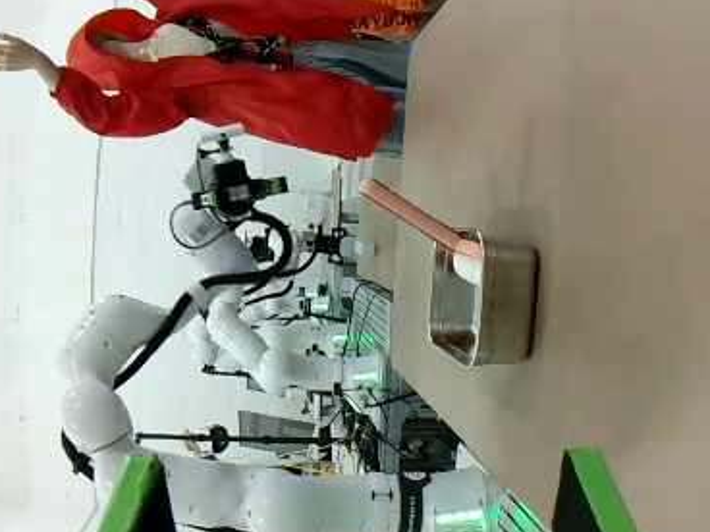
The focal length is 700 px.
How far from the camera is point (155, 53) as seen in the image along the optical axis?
69.96 inches

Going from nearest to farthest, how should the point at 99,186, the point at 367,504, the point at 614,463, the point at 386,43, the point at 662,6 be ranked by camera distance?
the point at 662,6, the point at 614,463, the point at 367,504, the point at 386,43, the point at 99,186

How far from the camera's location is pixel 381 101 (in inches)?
72.23

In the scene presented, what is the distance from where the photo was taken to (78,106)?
1.563m

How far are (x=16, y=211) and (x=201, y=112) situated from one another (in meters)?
3.255

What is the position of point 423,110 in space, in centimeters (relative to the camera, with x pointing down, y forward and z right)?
(-25.6, 112.7, 11.2)

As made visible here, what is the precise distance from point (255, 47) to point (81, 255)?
3261mm

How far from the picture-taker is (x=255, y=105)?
5.831ft

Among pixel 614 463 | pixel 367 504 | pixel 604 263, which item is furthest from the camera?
pixel 367 504

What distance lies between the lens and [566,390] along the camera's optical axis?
0.540 meters

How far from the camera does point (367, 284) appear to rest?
2.721 m

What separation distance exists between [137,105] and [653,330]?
155.3 centimetres

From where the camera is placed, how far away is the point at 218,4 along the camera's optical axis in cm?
181.2

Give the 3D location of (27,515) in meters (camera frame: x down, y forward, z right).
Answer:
(1.776, 4.420, -2.363)

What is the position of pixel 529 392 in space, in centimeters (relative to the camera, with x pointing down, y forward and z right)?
(11.5, 61.4, 15.8)

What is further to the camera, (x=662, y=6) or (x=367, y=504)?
(x=367, y=504)

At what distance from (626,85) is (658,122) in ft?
0.194

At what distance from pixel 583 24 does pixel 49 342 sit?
466.1cm

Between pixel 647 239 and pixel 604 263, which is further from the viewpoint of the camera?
pixel 604 263

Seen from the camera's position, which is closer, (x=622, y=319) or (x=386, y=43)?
(x=622, y=319)

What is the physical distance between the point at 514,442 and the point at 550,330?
0.424 feet

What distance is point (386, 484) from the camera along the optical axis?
1084mm

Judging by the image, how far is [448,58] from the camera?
978mm
